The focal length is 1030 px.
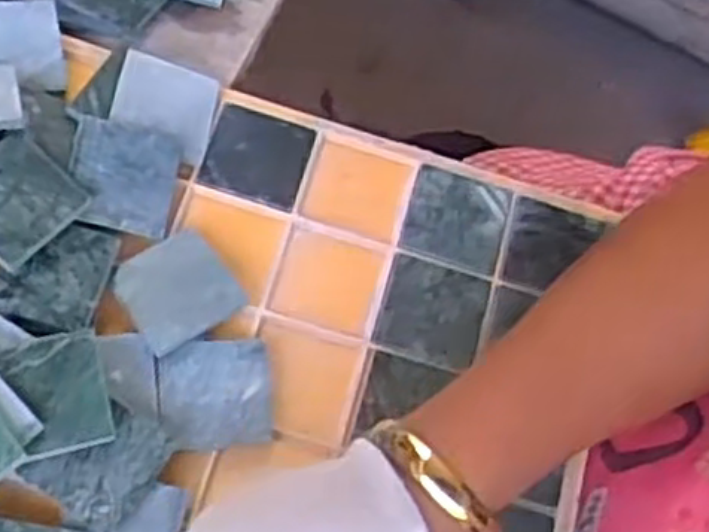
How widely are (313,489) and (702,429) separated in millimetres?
173

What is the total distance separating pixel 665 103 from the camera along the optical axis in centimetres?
112.3

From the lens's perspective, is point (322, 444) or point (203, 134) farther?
point (203, 134)

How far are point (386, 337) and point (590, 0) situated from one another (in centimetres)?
74.8

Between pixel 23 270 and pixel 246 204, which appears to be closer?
pixel 23 270

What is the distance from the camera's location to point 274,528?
367 millimetres

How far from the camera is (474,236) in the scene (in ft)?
1.677

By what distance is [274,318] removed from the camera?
47.8cm

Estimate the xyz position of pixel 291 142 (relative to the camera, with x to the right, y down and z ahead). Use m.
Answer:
(-0.031, -0.061, 0.511)

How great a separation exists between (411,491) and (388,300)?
13.2cm

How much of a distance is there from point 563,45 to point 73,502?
2.826ft

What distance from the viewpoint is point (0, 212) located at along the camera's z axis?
0.448 meters

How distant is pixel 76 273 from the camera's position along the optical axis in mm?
457

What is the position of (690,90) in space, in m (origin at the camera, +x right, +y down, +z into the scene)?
(0.356, -0.186, 1.107)

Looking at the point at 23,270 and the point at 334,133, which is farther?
the point at 334,133

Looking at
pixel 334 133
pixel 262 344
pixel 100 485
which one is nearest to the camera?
pixel 100 485

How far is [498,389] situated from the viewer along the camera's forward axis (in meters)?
0.396

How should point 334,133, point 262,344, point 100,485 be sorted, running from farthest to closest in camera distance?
point 334,133, point 262,344, point 100,485

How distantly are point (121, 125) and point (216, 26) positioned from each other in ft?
0.306

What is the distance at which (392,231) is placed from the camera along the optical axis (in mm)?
506

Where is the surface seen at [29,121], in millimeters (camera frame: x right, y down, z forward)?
(-152, -67, 476)

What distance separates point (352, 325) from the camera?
1.600 feet

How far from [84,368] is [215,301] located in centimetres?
6.8
